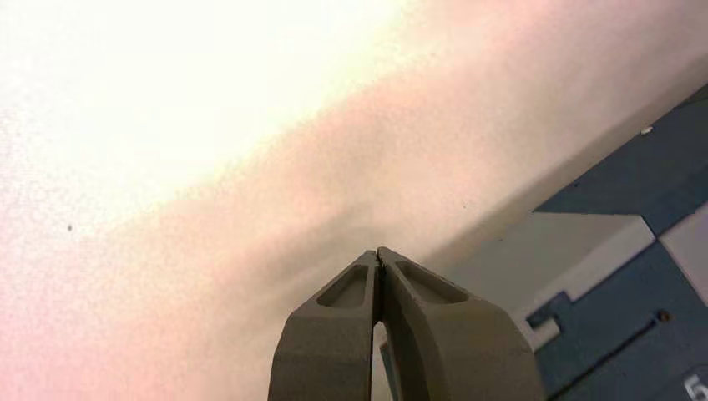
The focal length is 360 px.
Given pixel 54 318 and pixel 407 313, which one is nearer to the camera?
pixel 407 313

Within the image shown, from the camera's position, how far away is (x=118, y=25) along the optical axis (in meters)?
0.204

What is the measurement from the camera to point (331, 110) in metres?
0.206

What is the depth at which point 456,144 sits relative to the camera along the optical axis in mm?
208

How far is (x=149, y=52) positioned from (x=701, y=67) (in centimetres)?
32.2

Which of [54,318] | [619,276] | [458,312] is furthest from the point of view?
[54,318]

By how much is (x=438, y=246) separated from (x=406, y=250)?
19mm

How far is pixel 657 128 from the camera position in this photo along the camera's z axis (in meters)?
0.198

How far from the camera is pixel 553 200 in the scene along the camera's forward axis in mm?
200

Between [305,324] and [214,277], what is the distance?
0.461ft

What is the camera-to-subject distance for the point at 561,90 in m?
0.210

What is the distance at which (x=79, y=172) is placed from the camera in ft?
0.660

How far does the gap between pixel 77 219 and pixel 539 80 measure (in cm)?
27.6

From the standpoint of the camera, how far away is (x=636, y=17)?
0.213 meters

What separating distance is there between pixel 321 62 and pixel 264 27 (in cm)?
3.8

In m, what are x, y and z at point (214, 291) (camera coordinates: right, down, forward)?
(-0.077, 0.050, 0.202)

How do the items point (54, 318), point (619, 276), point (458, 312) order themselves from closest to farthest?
point (458, 312)
point (619, 276)
point (54, 318)

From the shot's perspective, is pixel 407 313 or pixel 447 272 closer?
pixel 407 313

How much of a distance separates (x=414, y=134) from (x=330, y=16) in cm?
8.4

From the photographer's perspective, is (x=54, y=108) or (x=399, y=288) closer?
(x=399, y=288)

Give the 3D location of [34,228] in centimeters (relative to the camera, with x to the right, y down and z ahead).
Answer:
(-17.7, 1.5, 20.0)

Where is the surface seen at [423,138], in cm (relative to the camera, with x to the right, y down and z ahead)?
(4.1, -3.7, 20.8)

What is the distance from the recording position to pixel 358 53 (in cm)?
20.8
